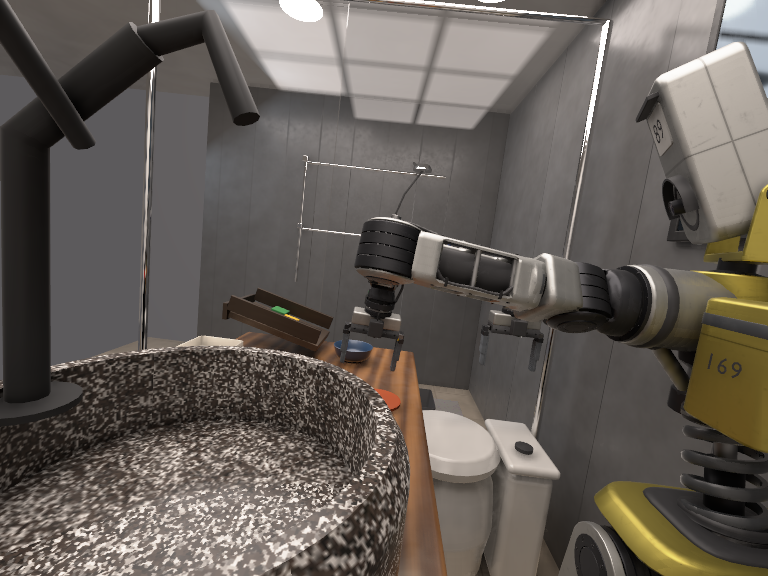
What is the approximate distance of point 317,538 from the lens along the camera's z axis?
22.7 centimetres

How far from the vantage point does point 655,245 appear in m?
1.138

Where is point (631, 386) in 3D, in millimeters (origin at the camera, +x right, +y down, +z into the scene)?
(838, 334, 1170)

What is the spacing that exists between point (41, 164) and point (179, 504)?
1.271ft

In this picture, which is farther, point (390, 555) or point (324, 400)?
point (324, 400)

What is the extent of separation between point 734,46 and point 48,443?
101.5 cm

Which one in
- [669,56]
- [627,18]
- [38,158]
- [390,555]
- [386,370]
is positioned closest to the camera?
[390,555]

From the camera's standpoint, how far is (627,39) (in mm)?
1430

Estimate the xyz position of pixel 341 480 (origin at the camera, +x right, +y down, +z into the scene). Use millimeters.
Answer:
(-57, 257, 461)

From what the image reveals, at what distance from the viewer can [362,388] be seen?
1.548 feet

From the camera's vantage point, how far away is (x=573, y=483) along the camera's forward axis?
1.436 meters

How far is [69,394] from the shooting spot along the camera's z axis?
15.36 inches

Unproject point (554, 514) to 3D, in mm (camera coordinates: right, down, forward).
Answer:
(766, 1018, 1553)

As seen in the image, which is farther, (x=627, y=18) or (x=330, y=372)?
(x=627, y=18)

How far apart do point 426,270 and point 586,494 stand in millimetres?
1411

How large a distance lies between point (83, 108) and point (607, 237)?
1.608 meters

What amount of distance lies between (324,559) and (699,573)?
1.582 ft

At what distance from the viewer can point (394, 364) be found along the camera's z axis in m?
0.814

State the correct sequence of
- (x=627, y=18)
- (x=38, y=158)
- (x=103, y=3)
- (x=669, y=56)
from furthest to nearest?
(x=103, y=3)
(x=627, y=18)
(x=669, y=56)
(x=38, y=158)

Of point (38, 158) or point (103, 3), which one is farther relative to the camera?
point (103, 3)

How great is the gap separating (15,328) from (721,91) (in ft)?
2.918

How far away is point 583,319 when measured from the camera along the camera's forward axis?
493mm

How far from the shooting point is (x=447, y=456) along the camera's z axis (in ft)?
4.281
